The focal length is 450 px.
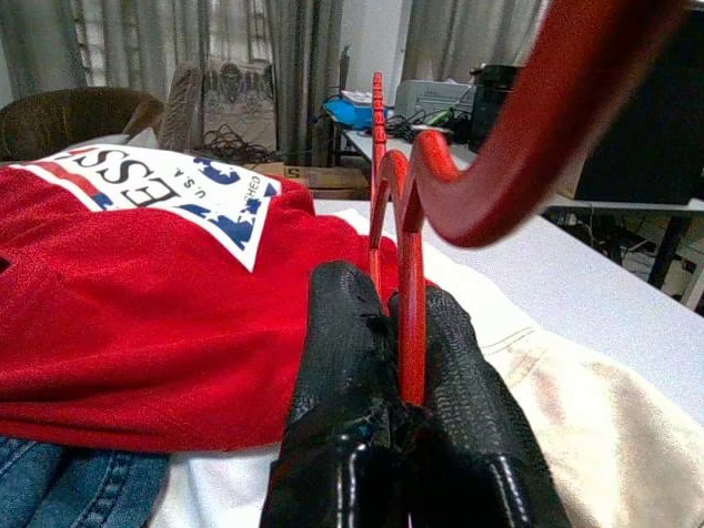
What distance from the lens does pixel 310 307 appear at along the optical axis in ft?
0.259

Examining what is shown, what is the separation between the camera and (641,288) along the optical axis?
1.690ft

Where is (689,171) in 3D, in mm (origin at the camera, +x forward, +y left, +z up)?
(859, -645, 178)

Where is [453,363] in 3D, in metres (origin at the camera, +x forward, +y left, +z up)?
(0.065, -0.015, -0.014)

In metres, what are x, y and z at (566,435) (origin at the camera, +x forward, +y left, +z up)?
(0.212, -0.101, -0.080)

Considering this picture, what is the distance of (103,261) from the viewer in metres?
0.231

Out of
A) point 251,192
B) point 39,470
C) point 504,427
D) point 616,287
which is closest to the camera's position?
point 504,427

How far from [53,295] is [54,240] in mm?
64

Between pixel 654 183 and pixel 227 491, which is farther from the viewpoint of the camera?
pixel 654 183

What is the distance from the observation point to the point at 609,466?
19.8 centimetres

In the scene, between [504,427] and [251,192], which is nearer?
[504,427]

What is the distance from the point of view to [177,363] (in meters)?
0.192

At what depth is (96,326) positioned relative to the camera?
0.196 meters

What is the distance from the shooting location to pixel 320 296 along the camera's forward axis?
0.079 m

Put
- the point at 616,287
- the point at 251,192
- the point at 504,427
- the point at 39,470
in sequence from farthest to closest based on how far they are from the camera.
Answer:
the point at 616,287 → the point at 251,192 → the point at 39,470 → the point at 504,427

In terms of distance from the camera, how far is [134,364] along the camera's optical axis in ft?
0.608

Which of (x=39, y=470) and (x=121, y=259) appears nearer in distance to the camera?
(x=39, y=470)

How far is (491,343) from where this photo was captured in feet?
0.954

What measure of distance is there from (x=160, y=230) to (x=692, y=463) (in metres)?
0.273

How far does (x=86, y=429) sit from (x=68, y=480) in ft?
0.079

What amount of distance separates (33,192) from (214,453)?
0.717 feet

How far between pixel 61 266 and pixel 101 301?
0.105 feet

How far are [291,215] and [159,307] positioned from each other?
0.371 feet
